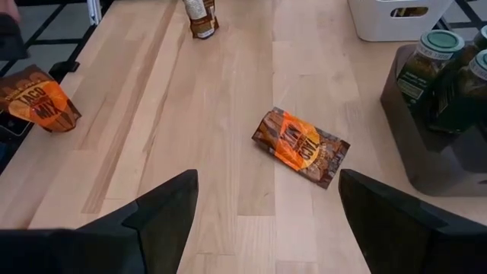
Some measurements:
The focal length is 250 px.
Question: A robot computes the horizontal offset from the green-lidded spice jar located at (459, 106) to the crinkly orange-brown packet located at (34, 100) in image pixels, with x increasing rightward. Is that offset positive or negative?
Answer: negative

Question: In standard pixel coordinates, does the crinkly orange-brown packet located at (34, 100) have a larger x-coordinate than the green-lidded spice jar?
Answer: no

